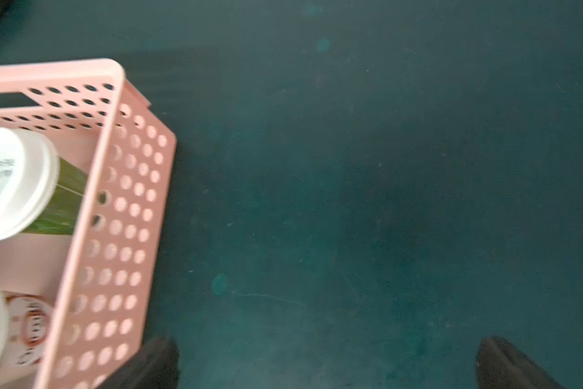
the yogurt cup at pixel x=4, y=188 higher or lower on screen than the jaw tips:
higher
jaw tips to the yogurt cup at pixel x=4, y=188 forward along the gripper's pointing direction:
4.7 in
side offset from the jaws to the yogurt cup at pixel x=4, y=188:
left: 8.5 in
